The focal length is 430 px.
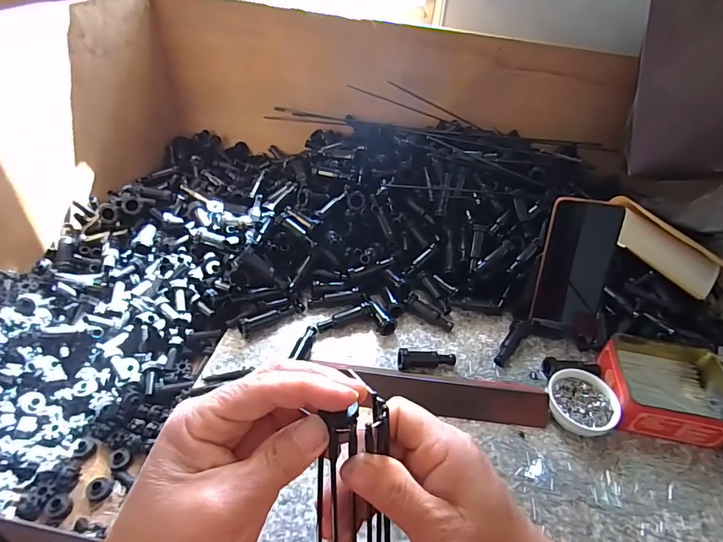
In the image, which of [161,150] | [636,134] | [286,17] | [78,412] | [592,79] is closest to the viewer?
[78,412]

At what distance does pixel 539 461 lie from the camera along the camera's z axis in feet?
1.36

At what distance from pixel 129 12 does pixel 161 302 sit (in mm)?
436

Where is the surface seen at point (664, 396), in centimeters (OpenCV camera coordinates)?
(34.1, 14.1, 46.0)

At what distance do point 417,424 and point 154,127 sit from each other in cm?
72.3

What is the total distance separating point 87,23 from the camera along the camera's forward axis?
568 mm

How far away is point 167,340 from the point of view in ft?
1.66

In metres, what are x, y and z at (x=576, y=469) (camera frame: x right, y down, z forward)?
(0.214, 0.197, 0.413)

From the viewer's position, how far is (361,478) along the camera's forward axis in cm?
19.8

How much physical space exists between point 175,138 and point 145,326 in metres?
0.41

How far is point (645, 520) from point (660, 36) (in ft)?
1.78

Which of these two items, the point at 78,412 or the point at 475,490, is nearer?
the point at 475,490

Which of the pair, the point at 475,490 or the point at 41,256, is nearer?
the point at 475,490

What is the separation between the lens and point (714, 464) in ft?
1.39

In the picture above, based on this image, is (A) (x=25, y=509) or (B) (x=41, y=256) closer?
(A) (x=25, y=509)

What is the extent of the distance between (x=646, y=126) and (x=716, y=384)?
328 mm

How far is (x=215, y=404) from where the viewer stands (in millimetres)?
197

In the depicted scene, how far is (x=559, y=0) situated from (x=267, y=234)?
0.54 meters

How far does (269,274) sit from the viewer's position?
529 mm

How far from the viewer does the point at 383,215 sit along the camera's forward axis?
23.66 inches

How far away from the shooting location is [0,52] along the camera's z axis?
50.9cm

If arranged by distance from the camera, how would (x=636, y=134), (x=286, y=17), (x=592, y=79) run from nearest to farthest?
(x=636, y=134)
(x=592, y=79)
(x=286, y=17)

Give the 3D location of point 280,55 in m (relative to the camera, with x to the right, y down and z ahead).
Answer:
(-0.127, -0.346, 0.697)
